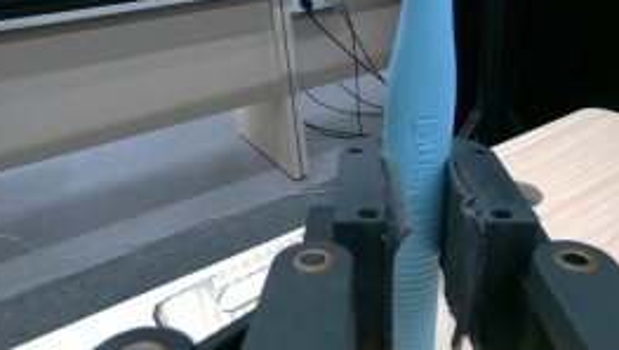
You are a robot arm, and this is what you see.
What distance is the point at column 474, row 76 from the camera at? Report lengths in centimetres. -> 147.3 cm
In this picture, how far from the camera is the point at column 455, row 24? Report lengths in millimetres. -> 1398 mm
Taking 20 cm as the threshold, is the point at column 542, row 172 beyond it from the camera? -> yes
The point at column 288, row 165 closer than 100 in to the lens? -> yes
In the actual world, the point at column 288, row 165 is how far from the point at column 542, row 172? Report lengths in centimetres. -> 146.3 cm
